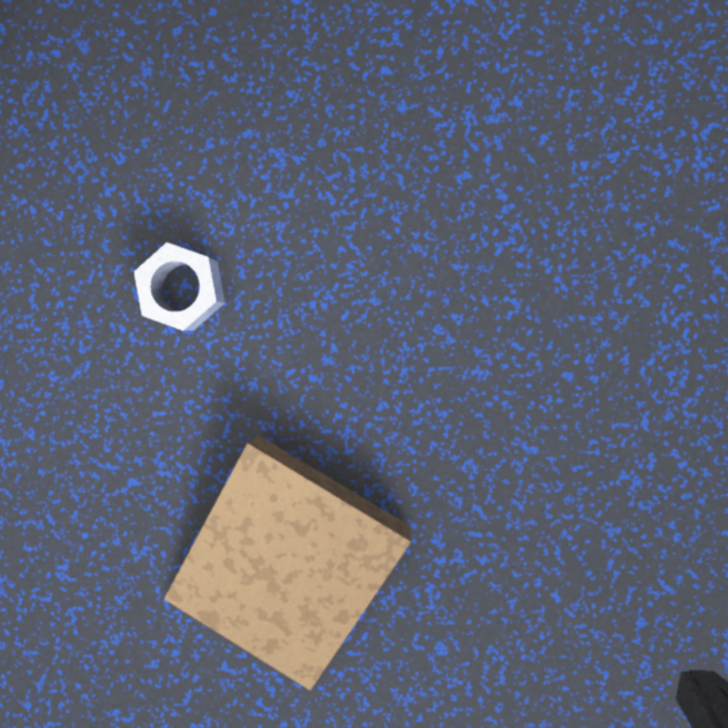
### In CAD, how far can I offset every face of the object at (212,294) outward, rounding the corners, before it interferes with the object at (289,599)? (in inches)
1.3in.

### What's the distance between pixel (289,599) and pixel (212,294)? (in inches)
3.1in.

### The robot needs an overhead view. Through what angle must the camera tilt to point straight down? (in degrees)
3°.

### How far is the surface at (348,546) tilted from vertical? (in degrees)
74°.

